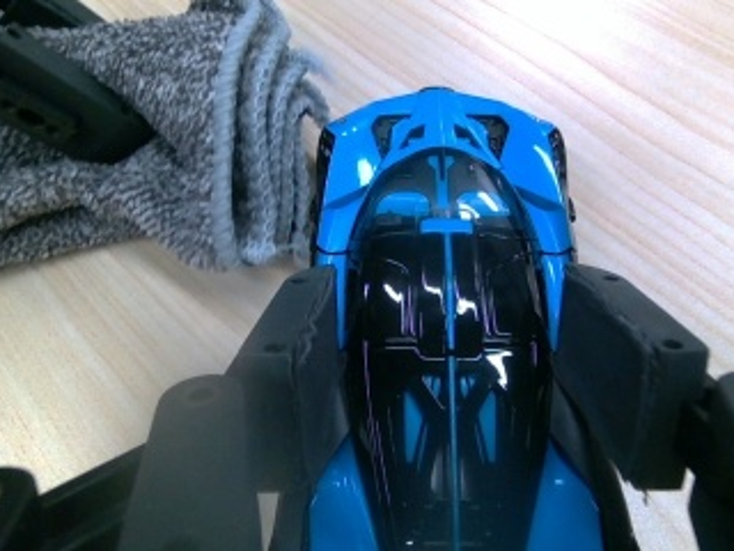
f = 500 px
Input: How far is pixel x=533, y=393 to pixel x=379, y=398 (centimeters)? Tell me briefly.
Output: Around 2.8 centimetres, point to point.
Input: Estimate the distance from the camera to pixel x=379, y=398. Give it in centimeters. Answer in a sentence.
Output: The camera is 9.1 centimetres from pixel x=379, y=398.
Input: Depth of pixel x=393, y=70 from the viewer (centimeters)? Answer in a sentence.
Output: It's about 18.0 centimetres away.
Input: How far does the camera sit from pixel x=721, y=74 (centimeters)? Tell me briefly.
Output: Close to 16.5 centimetres.
Input: farther from camera: pixel x=533, y=393 or pixel x=10, y=53? Answer in a sentence.
Output: Pixel x=10, y=53 lies farther out.
Input: Now find how far pixel x=721, y=74 is from pixel x=556, y=478. Give it in centimeters. Tell me briefly.
Output: roughly 16.0 centimetres
